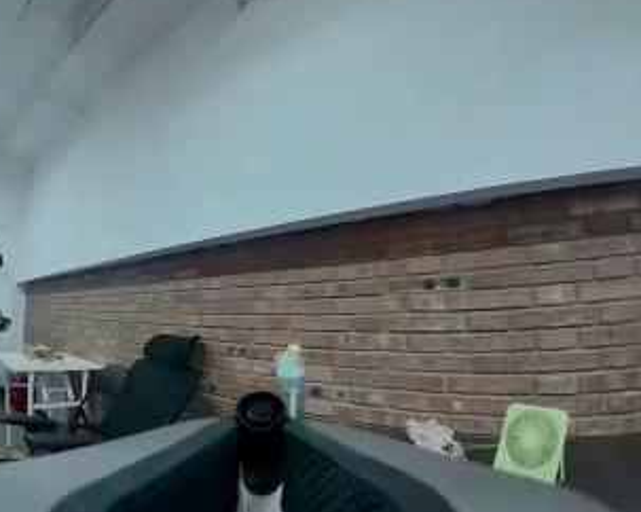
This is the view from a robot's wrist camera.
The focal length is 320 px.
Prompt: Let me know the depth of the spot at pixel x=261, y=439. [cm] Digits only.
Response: 9.4

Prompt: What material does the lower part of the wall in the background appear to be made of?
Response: Brick

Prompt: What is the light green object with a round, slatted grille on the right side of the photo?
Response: A small portable fan

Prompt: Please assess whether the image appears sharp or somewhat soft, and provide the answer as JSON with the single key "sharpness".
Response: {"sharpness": "somewhat soft"}

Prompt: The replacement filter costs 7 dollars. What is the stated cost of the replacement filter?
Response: 7 dollars

